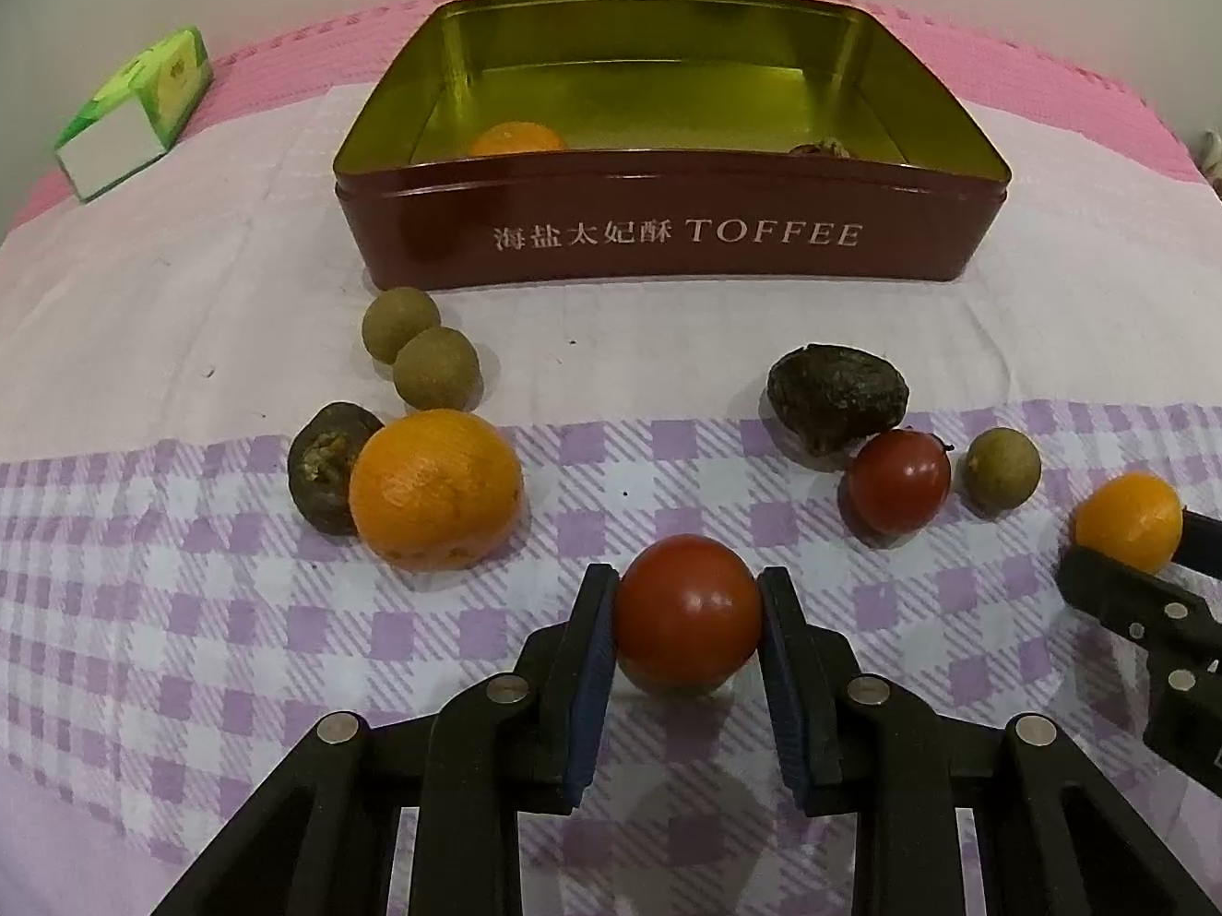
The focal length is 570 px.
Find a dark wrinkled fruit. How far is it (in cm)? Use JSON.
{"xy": [832, 398], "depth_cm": 14.2}
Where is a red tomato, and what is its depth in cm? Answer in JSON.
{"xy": [689, 614], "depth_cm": 10.1}
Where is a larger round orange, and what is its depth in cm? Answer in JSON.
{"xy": [438, 481], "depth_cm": 10.9}
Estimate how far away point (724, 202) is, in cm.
16.3
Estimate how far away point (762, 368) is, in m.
0.175
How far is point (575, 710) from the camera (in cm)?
7.7
